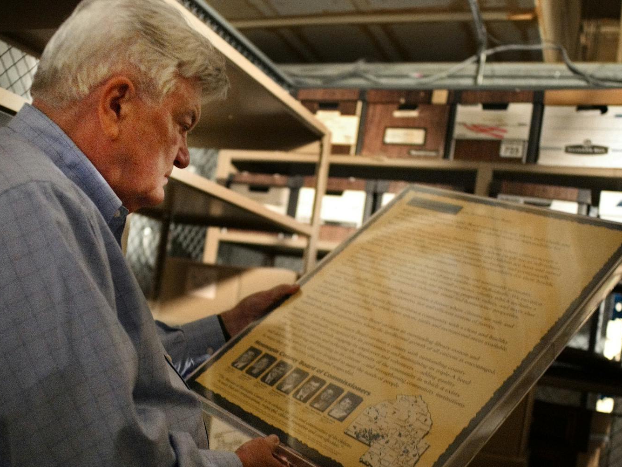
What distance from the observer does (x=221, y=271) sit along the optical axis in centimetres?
226

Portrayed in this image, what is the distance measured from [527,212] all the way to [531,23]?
7.14ft

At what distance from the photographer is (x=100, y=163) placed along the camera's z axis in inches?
30.0

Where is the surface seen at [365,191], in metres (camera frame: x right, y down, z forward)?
(0.24, -0.19, 2.56)

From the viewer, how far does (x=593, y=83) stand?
8.42 feet

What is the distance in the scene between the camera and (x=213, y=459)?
0.72m

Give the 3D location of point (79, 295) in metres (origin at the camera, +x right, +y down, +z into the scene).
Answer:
(-0.24, 0.06, 0.60)

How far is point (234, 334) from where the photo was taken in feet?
4.11

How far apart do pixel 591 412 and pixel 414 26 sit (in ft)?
6.83

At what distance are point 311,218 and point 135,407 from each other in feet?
5.22

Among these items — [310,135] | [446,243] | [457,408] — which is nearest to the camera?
[457,408]

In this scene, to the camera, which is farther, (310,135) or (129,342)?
(310,135)

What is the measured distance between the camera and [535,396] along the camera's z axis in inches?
122

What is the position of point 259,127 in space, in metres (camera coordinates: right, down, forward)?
(-0.18, -0.37, 2.04)

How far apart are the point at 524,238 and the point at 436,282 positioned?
179 millimetres

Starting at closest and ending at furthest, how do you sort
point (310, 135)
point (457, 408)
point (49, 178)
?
point (49, 178) → point (457, 408) → point (310, 135)

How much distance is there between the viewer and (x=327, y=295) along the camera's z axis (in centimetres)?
109

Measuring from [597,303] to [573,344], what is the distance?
88.7 inches

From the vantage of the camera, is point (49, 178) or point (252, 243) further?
point (252, 243)

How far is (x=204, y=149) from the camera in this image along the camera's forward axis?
3.29m

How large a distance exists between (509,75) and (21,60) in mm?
2169

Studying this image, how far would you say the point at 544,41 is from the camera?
123 inches
